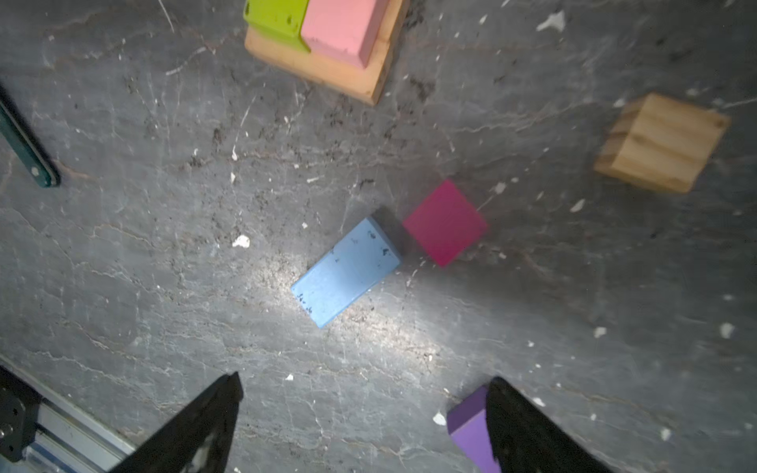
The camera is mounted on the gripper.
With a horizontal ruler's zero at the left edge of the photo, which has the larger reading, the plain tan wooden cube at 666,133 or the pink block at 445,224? The plain tan wooden cube.
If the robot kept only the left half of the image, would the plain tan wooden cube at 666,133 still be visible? No.
